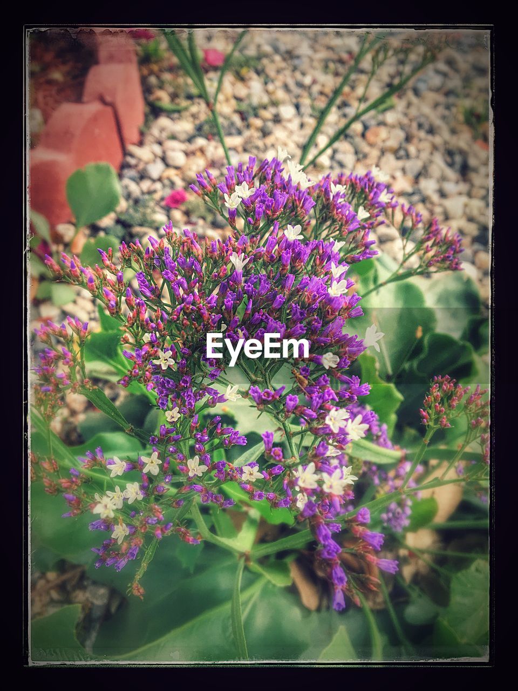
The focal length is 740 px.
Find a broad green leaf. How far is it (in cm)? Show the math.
Location: (465, 614)
Edge pixels: (456, 656), (478, 559)
Span in pixels = √((478 - 456)² + (656 - 559)²) = 99 px
Physical span ≈ 6.1 cm
Distance from the camera = focal length · physical span / span in pixels = 740 · 6.1 / 99 = 45.6 cm
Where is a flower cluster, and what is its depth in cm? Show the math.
Location: (194, 382)
Edge pixels: (138, 593), (284, 154)
Span in pixels = √((284 - 138)² + (593 - 154)²) = 463 px
Physical span ≈ 26.6 cm
Distance from the camera = focal length · physical span / span in pixels = 740 · 26.6 / 463 = 42.5 cm
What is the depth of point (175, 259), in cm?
43.1
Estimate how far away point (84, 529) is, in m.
0.44
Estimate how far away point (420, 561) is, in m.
0.45
